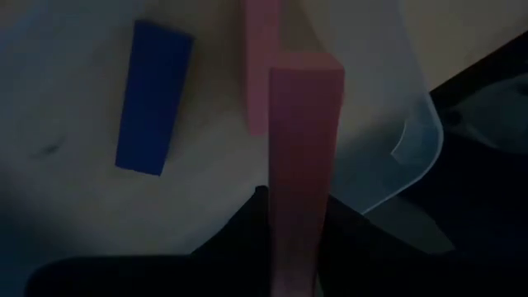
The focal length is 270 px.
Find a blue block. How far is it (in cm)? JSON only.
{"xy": [162, 45], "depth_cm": 12.1}
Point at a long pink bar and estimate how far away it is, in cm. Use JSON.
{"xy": [307, 77], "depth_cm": 5.2}
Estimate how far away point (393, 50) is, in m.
0.157
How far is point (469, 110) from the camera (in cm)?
18.6
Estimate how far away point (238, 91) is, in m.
0.147
